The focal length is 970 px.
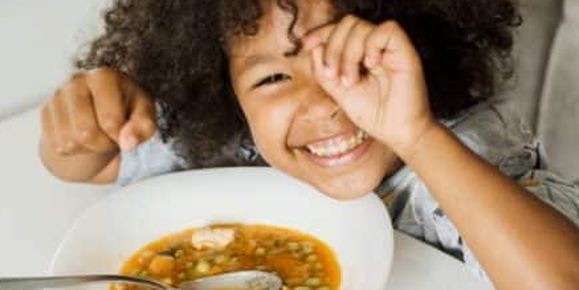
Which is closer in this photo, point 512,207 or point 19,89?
point 512,207

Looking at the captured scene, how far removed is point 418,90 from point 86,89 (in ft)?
1.22

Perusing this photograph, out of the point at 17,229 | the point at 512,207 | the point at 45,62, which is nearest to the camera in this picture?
the point at 512,207

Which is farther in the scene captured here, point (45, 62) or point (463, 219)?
point (45, 62)

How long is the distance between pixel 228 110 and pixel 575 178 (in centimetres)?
43

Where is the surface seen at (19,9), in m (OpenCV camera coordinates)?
(-0.43, -0.21, 1.54)

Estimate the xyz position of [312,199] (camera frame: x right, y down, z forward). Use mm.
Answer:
(22, 52, 943)

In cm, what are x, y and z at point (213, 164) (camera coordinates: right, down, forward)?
(-9, 2, 112)

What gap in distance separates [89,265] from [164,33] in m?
0.28

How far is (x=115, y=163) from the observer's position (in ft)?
3.60

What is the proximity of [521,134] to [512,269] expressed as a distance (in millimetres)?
245

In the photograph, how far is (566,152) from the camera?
1194mm

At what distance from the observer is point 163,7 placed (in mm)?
1031

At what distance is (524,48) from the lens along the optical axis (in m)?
1.19

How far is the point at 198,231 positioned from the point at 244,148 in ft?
0.70

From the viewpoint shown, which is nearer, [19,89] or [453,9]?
[453,9]

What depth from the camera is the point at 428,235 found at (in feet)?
3.25

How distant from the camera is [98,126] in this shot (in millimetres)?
999

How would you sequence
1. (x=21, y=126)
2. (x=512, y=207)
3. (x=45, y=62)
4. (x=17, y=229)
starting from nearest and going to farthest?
(x=512, y=207) → (x=17, y=229) → (x=21, y=126) → (x=45, y=62)

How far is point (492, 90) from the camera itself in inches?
42.3

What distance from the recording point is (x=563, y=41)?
1.13m

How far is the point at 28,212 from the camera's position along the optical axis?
100 cm

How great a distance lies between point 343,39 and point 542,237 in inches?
9.4
